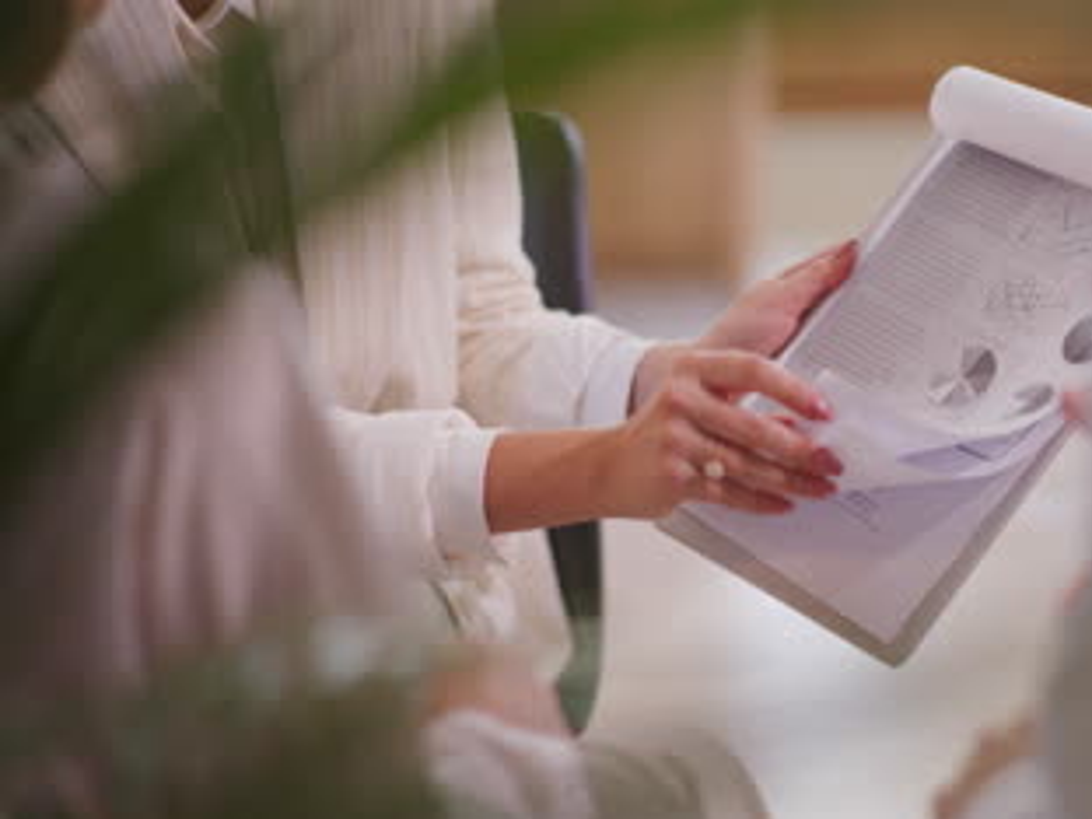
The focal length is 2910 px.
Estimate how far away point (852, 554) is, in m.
1.447
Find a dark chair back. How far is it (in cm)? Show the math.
Position in the image: (572, 295)
Endpoints: (551, 113), (586, 722)
Size in pixels = sqrt((586 - 551)^2 + (722 - 113)^2) = 610 px
True size: about 36.8 cm
Depth = focal length * true size / size in pixels = 2910 * 36.8 / 610 = 175.6 cm
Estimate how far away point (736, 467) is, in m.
1.432
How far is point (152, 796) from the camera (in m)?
0.898
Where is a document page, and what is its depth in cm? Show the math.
Position in the image: (946, 358)
Endpoints: (827, 617), (1072, 106)
Size in pixels = sqrt((1072 - 827)^2 + (617 - 106)^2) = 567 px
True size: about 28.0 cm
Depth = focal length * true size / size in pixels = 2910 * 28.0 / 567 = 143.7 cm
